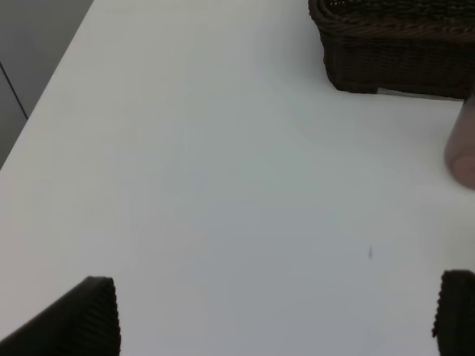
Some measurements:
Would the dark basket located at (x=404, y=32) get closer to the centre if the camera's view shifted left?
no
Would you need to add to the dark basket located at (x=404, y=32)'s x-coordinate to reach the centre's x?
no
